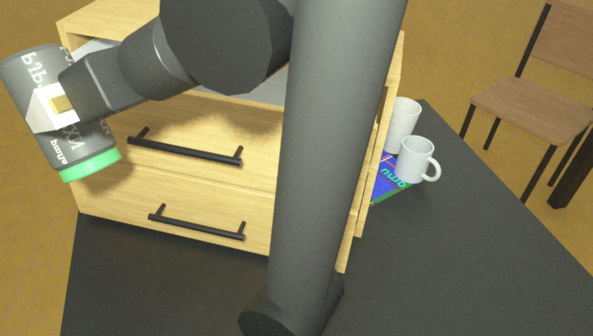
The mug @ [415, 162] lies at roughly 0.87 meters from the camera.
Of the jar @ [68, 142] and the cup @ [401, 123], the one nearer the lens is the jar.
Pixel [253, 231] has a depth from the camera of 0.68 meters.
